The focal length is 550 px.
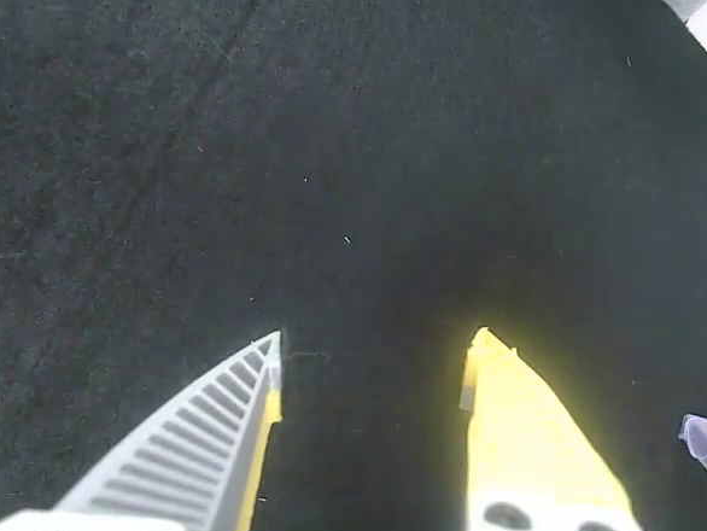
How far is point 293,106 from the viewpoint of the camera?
28.4 centimetres

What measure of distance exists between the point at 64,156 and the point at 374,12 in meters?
0.173

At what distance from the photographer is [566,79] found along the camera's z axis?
0.324m

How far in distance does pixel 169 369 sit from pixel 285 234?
8.7 cm

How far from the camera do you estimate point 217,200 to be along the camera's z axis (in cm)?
27.5

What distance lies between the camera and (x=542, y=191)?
320mm

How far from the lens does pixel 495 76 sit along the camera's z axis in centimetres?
31.2

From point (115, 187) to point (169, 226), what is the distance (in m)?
0.031

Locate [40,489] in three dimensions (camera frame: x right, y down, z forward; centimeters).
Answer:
(-14.4, 10.3, 25.2)

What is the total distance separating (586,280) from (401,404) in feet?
0.441

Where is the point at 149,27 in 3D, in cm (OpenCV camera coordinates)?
(-10.0, -11.6, 26.7)

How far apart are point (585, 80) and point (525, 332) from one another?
153 mm

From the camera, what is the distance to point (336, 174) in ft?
0.952

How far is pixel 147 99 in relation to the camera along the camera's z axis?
0.875ft

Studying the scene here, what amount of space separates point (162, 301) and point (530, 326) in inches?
7.99

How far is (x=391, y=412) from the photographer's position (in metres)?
0.299

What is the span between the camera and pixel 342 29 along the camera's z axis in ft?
0.952

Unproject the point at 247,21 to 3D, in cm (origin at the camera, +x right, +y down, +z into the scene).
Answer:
(-5.4, -12.4, 27.8)
